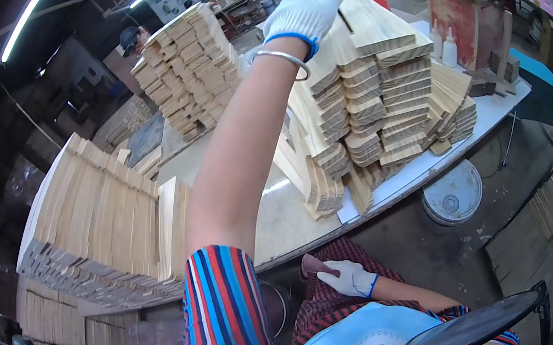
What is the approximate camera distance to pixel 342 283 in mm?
409

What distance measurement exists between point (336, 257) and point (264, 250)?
0.639 feet

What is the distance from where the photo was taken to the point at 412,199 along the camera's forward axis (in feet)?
3.40

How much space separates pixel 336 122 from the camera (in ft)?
1.08

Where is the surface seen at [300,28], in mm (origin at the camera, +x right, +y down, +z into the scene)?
(27, -152, 202)

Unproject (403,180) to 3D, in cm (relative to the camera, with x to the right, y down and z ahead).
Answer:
(29.7, 1.8, 46.6)

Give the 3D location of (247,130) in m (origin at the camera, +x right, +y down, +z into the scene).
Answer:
(-0.027, -0.039, 0.205)

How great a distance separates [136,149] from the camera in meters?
1.18

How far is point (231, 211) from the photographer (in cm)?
20.5

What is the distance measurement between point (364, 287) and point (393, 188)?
0.755ft

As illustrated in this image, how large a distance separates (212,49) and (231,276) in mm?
775

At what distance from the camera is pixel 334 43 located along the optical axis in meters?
0.29

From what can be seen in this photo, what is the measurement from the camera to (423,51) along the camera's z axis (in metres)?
0.20

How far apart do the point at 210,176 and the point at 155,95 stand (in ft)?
2.43

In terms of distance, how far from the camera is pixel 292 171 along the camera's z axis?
1.884 feet

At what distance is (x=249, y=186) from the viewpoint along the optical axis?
0.697 ft

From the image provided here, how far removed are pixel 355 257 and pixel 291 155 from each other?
1.053 feet

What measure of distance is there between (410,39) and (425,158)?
0.35 meters
